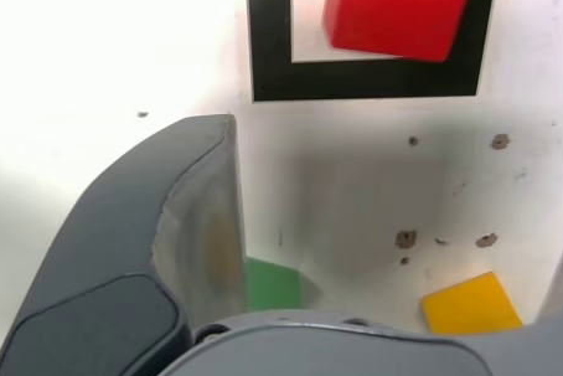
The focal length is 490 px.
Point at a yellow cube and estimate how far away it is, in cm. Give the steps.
Pixel: (475, 305)
Edge pixels: (428, 325), (507, 298)
Size in pixels = √((507 − 428)² + (325 − 298)²) = 83 px
Physical size ≈ 4.1 cm
Distance from the camera = focal length × physical size ÷ size in pixels = 490 × 4.1 ÷ 83 = 24.2 cm
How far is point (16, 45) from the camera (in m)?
0.219
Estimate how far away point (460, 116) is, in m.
0.215
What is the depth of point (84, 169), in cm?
24.8
